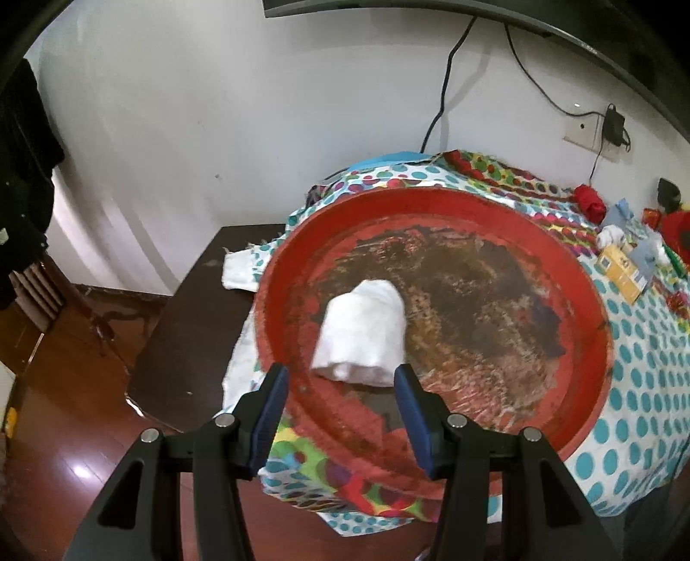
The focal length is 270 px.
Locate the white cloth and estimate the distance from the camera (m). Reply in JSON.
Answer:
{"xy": [362, 332], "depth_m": 0.164}

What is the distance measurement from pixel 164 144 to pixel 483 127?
0.69 meters

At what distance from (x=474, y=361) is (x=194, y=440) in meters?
0.20

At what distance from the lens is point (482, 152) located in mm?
385

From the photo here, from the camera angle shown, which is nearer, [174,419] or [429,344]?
[429,344]

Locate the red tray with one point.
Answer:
[574, 276]

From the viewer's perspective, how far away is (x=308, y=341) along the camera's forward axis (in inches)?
8.44

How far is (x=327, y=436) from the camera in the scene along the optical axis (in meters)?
0.13

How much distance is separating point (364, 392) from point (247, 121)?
51.4 cm

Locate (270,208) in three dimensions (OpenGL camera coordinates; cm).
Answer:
(-16.2, 20.5, -57.3)

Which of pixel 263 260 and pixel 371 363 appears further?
pixel 263 260

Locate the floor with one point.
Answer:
[82,471]

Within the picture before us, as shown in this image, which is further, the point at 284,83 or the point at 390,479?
the point at 284,83

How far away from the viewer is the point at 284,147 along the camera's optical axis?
455 mm

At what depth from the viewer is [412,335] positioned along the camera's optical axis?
210 millimetres

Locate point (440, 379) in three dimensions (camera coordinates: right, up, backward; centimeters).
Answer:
(7.4, -6.1, -18.2)

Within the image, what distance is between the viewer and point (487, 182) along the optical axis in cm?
38.0

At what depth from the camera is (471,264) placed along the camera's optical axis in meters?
0.26

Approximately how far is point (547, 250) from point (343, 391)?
0.27m

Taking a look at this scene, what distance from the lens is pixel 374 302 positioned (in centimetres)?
17.5
